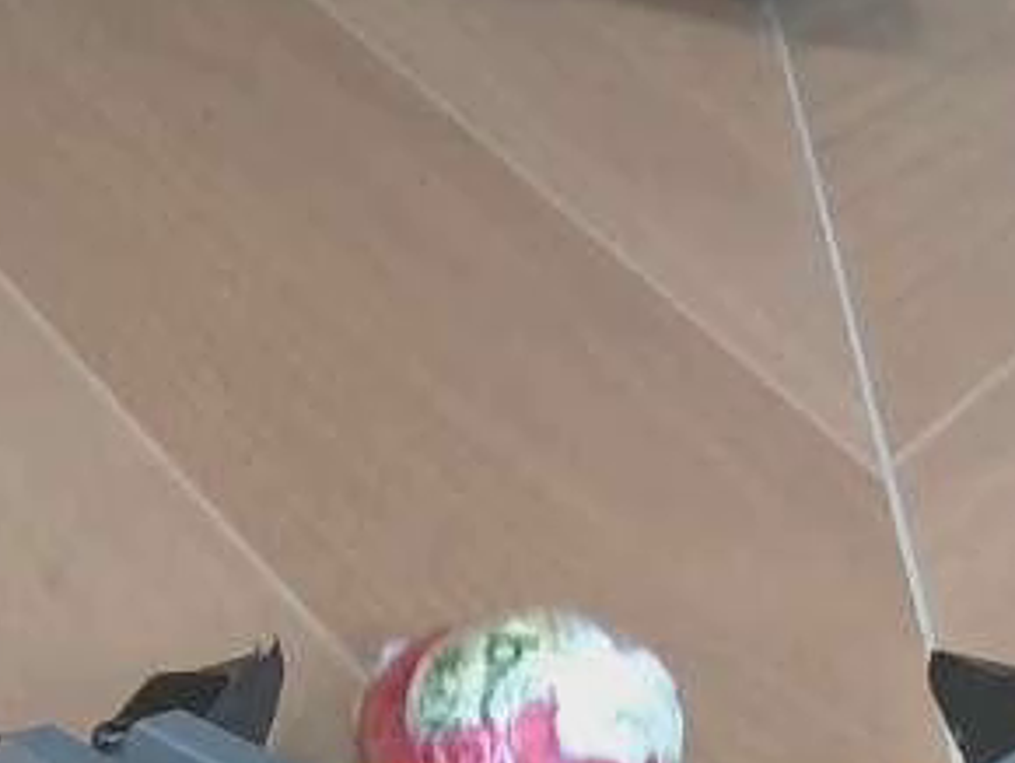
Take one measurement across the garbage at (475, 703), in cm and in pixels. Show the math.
Physical size ≈ 5.2 cm
Edge pixels: (365, 703), (680, 703)
Size in pixels = 680 − 365 = 315 px
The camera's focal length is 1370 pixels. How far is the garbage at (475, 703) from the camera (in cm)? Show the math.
Depth = focal length × physical size ÷ size in pixels = 1370 × 5.2 ÷ 315 = 22.6 cm
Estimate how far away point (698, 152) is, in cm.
41.8
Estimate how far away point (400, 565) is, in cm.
28.7
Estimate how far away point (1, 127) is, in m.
0.34
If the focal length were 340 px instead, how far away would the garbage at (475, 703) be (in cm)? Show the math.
Depth = focal length × physical size ÷ size in pixels = 340 × 5.2 ÷ 315 = 5.6 cm
